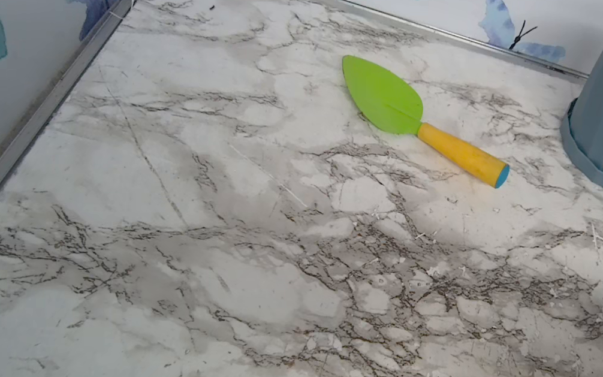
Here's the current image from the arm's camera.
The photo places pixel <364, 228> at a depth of 36.2 centimetres.
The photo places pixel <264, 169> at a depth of 39.4 centimetres.
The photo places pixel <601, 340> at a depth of 30.0 centimetres.
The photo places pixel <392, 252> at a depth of 34.9 centimetres.
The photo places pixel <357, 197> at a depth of 38.0 centimetres.
